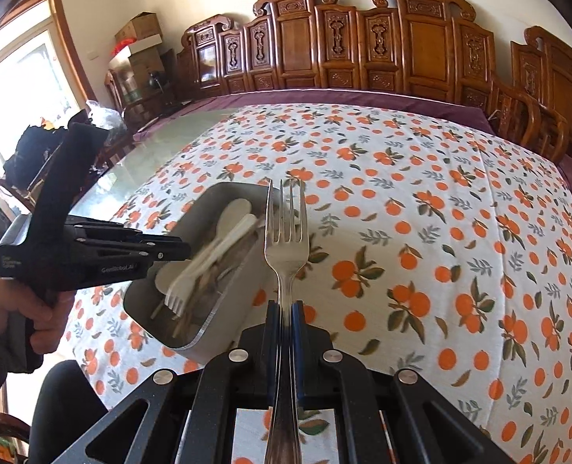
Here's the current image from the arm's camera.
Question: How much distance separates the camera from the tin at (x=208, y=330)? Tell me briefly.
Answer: Estimated at 17.9 centimeters.

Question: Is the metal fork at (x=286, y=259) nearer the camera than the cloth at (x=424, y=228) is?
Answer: yes

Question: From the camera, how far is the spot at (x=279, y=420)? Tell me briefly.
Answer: 7.1 centimeters from the camera.

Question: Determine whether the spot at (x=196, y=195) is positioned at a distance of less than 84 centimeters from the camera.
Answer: yes

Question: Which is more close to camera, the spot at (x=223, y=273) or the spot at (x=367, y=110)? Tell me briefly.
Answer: Looks like the spot at (x=223, y=273).

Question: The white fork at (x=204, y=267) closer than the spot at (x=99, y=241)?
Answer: no

